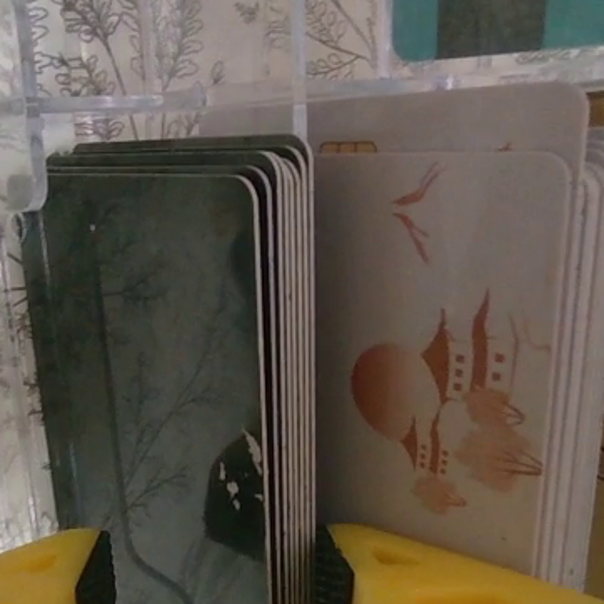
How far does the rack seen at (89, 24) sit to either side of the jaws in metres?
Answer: left 0.021
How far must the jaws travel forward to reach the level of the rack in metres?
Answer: 0.053
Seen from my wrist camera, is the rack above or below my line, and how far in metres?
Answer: up 0.069
